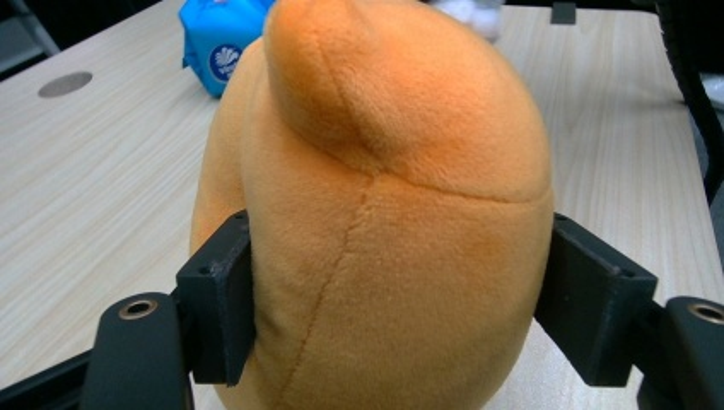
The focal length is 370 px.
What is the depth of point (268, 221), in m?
0.066
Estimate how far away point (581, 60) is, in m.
0.292
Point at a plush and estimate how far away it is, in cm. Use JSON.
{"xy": [378, 158], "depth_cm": 5.7}
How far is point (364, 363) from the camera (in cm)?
6.3
